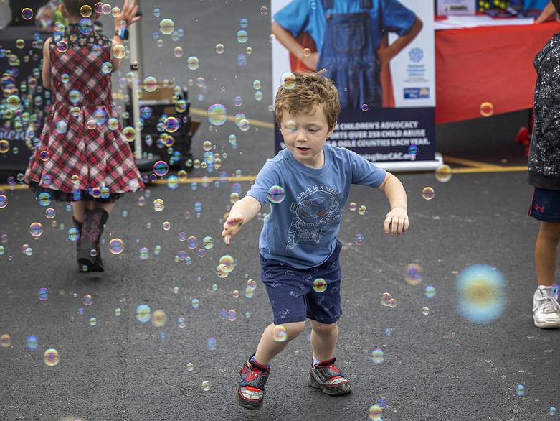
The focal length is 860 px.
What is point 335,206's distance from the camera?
3.29 metres

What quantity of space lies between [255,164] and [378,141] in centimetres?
114

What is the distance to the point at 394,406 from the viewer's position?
343 centimetres

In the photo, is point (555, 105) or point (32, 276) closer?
point (555, 105)

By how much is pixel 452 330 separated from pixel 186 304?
4.58ft

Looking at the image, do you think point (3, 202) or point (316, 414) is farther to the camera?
point (3, 202)

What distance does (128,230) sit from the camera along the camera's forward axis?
5974mm

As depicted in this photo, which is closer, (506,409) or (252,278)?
(506,409)

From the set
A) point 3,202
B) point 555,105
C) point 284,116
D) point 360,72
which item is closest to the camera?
point 284,116

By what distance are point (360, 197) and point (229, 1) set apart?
1176 cm

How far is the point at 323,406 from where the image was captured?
3455 millimetres

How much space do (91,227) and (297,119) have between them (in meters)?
2.28

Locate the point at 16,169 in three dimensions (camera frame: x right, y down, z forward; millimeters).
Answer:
(-2277, -350, 7445)

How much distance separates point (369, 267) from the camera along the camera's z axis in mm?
5150

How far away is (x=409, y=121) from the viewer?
7596mm

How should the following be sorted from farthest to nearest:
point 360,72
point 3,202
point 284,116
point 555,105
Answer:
point 360,72, point 3,202, point 555,105, point 284,116

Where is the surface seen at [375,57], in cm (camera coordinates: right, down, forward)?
(82, -131, 745)

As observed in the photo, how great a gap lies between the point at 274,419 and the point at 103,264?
7.12ft

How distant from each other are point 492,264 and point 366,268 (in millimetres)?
756

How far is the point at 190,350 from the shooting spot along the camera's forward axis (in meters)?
3.99

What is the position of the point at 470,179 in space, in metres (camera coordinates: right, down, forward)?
(1.60, -0.26, 7.24)

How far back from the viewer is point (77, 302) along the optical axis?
461 cm

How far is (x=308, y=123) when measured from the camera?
123 inches
